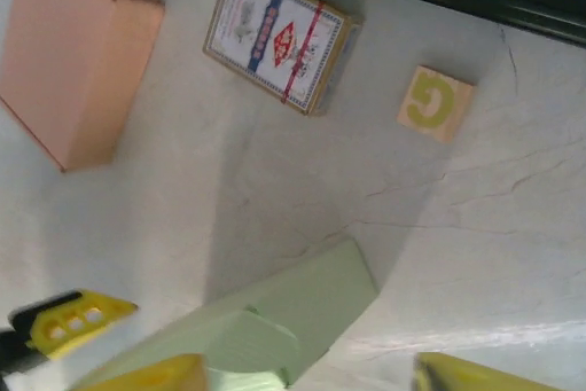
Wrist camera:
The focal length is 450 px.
- end effector approach distance the box at pixel (283, 319): 3.7 inches
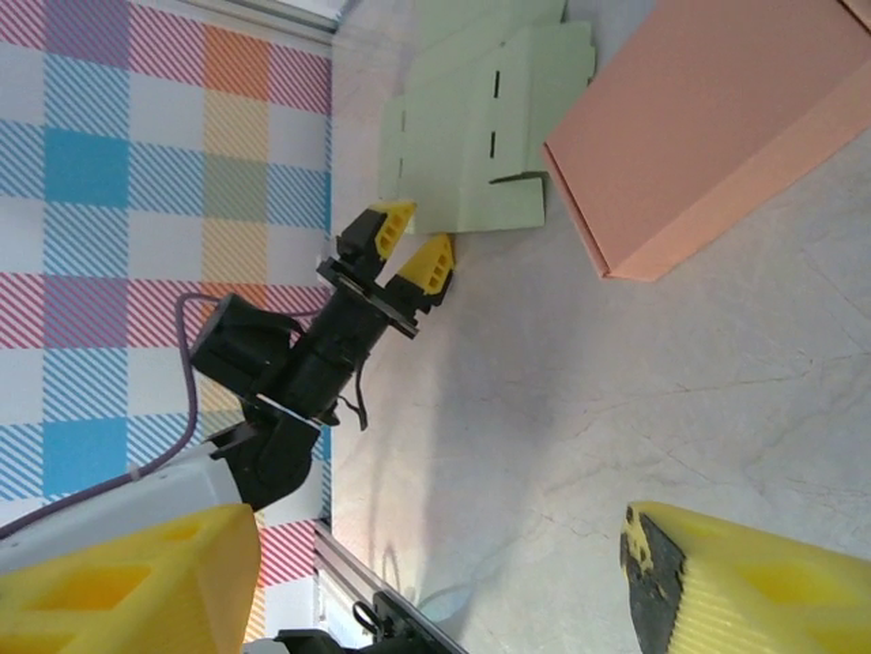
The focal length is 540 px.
- end effector approach distance the pink box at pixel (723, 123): 7.5 inches
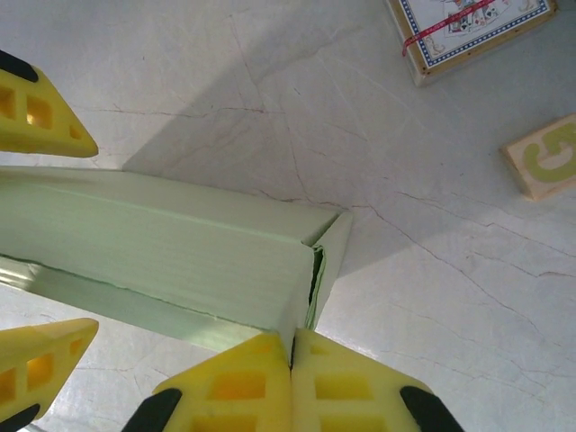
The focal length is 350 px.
- end effector approach distance the wooden letter block: 3.5 inches
